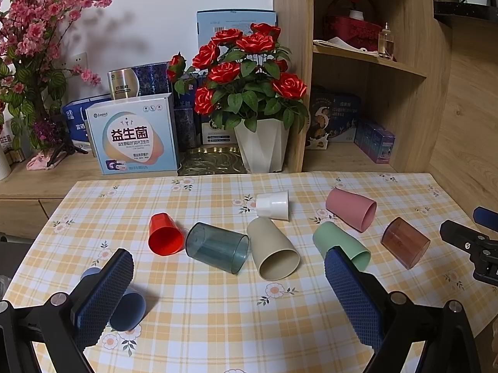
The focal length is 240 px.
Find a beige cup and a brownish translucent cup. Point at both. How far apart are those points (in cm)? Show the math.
Beige cup: pixel (277, 244), depth ≈ 35.3 cm
Brownish translucent cup: pixel (401, 238), depth ≈ 35.4 cm
Gap across the image ≈ 25.6 cm
Depth gap = 35.4 - 35.3 = 0.1 cm
Straight-line distance = √(gap across the image² + depth gap²) = √(25.6² + 0.1²) = 25.6 cm
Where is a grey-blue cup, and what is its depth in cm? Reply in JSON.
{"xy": [129, 311], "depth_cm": 30.8}
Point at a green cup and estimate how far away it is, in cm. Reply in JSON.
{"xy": [328, 235], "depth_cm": 38.3}
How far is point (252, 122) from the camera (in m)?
0.537
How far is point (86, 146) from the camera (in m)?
0.901
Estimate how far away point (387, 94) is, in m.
0.711
